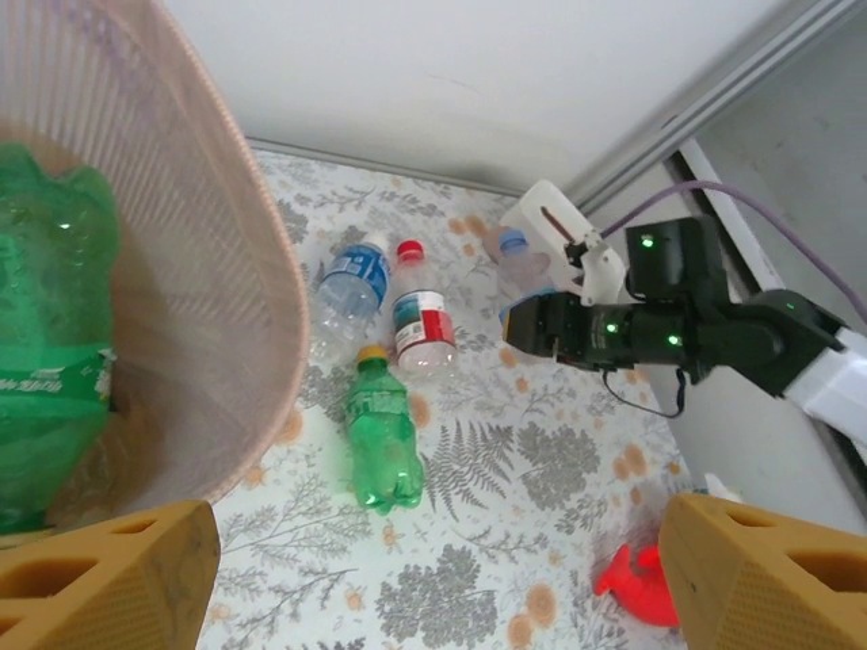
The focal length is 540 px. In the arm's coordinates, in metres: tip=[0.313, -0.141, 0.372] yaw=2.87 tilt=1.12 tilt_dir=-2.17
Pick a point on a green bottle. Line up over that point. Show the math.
Green bottle: pixel (41, 339)
Spot straight below the gripper: (136, 633)
Gap right in the image ≈ -0.084 m
Gap up in the image ≈ 0.074 m
Image right, in the arm's axes = (cos(yaw), sin(yaw)) = (cos(2.87), sin(2.87)) = (-0.963, 0.268)
Image up, in the arm's axes = (-sin(yaw), cos(yaw)) = (-0.268, -0.963)
Move = gap right × image right + gap up × image up = -0.084 × (-0.963, 0.268) + 0.074 × (-0.268, -0.963) = (0.061, -0.094) m
Goal = tip + move = (0.313, -0.141) + (0.061, -0.094) = (0.374, -0.235) m
Distance to move = √(0.061² + (-0.094)²) = 0.112 m
Lined up already (within 0.02 m)? 0.112 ≥ 0.02, so no
